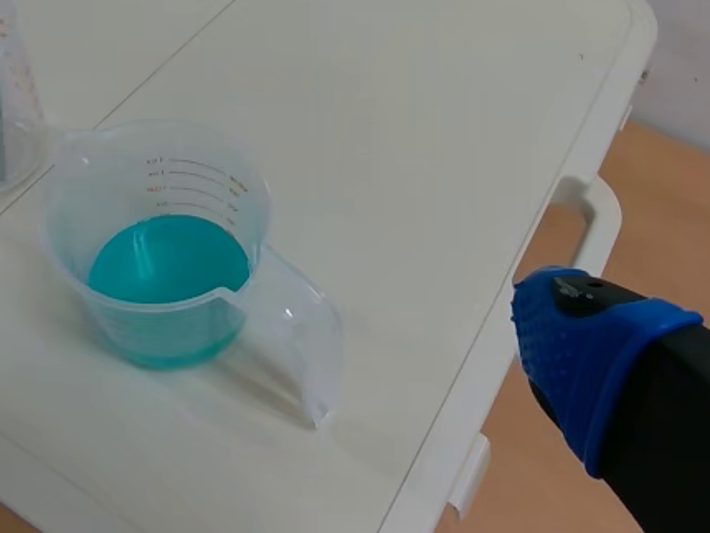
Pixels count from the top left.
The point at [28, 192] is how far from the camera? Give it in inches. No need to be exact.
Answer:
Somewhere near 14 in.
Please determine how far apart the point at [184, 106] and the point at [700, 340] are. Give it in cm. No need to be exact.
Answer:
About 36 cm.
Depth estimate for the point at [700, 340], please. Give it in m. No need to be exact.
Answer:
0.08 m from the camera.
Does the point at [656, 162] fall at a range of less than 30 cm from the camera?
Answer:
No.
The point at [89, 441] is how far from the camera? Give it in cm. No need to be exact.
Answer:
About 29 cm.
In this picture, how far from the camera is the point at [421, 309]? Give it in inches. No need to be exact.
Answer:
I'd estimate 14 in.
